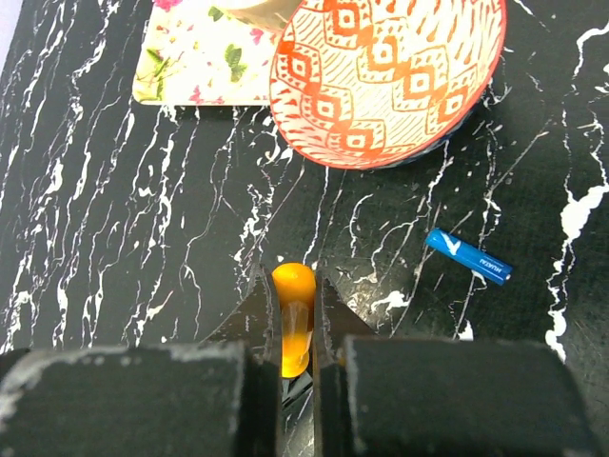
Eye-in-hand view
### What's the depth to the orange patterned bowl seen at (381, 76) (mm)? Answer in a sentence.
The distance between the lens and the orange patterned bowl seen at (381, 76) is 225 mm.

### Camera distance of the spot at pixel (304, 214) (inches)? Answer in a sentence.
Relative to the camera, the spot at pixel (304, 214) sits at a depth of 10 in.

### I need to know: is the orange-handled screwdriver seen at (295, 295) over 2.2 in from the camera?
Yes

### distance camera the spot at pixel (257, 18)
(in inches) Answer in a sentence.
The spot at pixel (257, 18) lies at roughly 9 in from the camera.

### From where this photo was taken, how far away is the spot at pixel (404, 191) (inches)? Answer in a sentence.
Looking through the camera, the spot at pixel (404, 191) is about 9 in away.

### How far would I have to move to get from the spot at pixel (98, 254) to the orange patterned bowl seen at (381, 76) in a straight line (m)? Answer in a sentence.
Measured in 3D, the distance from the spot at pixel (98, 254) to the orange patterned bowl seen at (381, 76) is 0.30 m.

